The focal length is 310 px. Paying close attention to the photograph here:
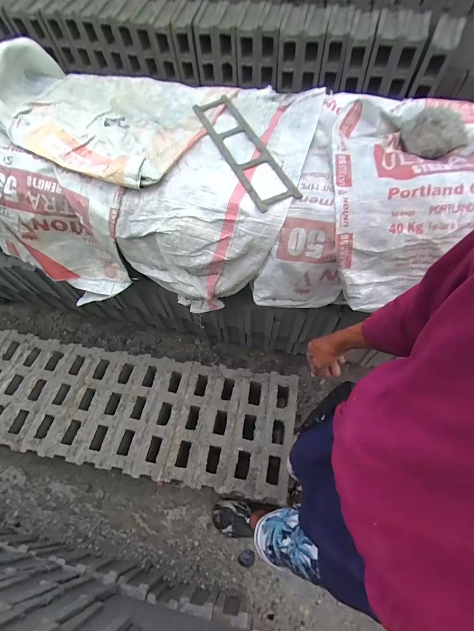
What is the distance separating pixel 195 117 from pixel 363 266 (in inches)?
20.64

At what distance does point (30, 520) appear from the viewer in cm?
117.4

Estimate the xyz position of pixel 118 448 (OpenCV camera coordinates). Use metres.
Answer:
(-0.391, 0.437, 1.023)

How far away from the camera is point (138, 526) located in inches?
45.36

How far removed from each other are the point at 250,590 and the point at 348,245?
1169mm

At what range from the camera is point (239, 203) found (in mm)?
618

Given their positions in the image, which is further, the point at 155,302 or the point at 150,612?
the point at 155,302

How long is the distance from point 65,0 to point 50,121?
4.551 ft

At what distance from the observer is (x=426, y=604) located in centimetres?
27.3

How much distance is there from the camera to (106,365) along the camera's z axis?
1.201 m

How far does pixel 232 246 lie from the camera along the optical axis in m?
0.669

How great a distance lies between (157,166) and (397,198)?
46.2cm

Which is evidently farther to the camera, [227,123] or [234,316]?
[234,316]

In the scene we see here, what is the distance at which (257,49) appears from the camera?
1.307 metres

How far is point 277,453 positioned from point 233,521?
1.087 feet

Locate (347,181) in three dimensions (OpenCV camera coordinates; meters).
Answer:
(0.214, -0.261, 0.605)

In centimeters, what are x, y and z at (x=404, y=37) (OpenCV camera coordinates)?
(77.1, -128.1, 143.3)

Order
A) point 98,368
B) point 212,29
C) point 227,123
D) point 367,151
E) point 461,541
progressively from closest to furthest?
point 461,541 → point 367,151 → point 227,123 → point 98,368 → point 212,29

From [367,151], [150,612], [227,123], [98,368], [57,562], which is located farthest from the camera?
[98,368]

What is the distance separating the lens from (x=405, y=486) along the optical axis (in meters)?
0.276

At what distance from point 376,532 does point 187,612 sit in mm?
876

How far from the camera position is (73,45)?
160.1 centimetres

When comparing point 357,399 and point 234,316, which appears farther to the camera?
point 234,316
